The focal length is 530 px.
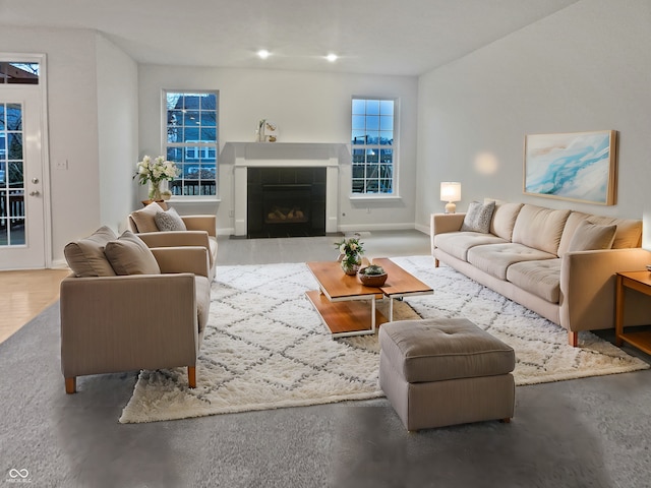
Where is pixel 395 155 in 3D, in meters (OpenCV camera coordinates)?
(1.25, -1.59, 9.48)

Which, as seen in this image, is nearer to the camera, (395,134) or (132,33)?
(132,33)

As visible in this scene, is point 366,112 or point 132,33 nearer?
point 132,33

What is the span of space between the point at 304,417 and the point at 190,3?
13.3 feet

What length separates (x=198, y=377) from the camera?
3100 mm

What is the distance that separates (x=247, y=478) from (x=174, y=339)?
0.99 m

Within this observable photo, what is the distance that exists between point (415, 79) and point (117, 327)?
7683 millimetres

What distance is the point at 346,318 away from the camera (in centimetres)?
402

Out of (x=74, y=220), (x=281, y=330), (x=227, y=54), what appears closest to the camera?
(x=281, y=330)

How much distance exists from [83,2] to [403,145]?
226 inches

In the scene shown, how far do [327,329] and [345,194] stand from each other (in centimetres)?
554

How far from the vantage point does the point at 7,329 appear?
3.97 m

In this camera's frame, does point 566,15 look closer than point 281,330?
No

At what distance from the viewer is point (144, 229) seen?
4.98 meters

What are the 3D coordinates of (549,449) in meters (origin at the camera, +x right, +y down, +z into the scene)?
(1.02, 0.93, 2.40)

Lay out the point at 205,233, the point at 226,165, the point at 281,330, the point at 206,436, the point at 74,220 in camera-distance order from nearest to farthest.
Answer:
1. the point at 206,436
2. the point at 281,330
3. the point at 205,233
4. the point at 74,220
5. the point at 226,165

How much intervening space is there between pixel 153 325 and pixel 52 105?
4227mm

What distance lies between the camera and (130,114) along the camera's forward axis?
309 inches

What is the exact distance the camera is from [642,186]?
433 centimetres

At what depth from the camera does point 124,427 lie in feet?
8.40

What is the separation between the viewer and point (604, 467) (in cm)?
226

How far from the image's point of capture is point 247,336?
3830mm

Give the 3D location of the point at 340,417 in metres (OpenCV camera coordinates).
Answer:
(0.07, 0.88, 2.69)
